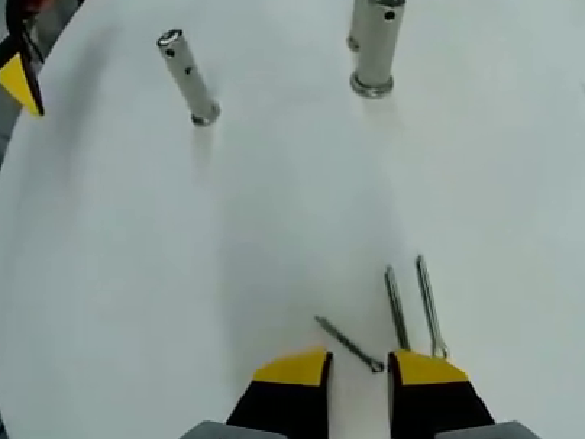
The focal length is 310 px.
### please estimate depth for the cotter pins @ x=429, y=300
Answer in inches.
5.2 inches

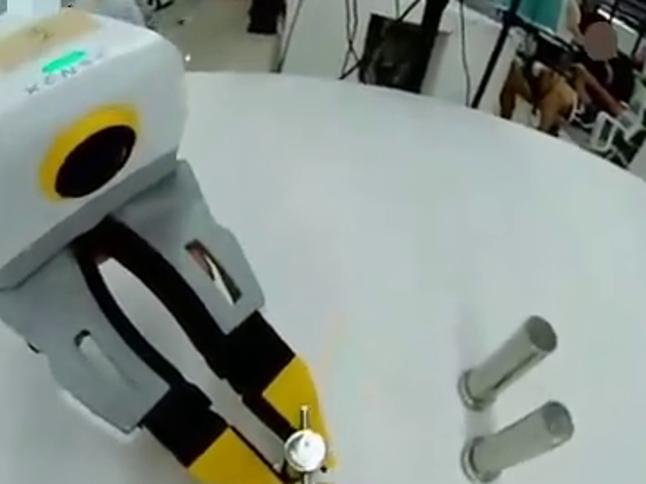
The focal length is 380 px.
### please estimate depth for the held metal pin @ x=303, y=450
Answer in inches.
4.0 inches

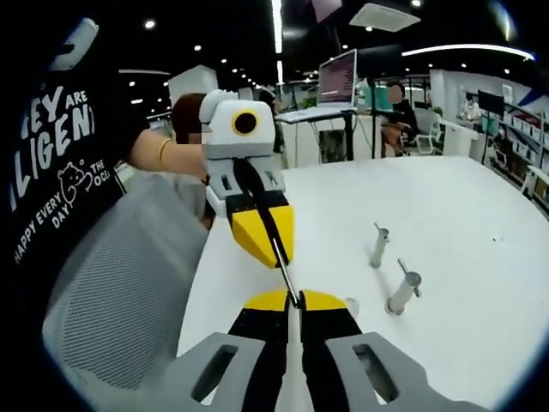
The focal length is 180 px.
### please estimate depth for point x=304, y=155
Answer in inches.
81.0 inches

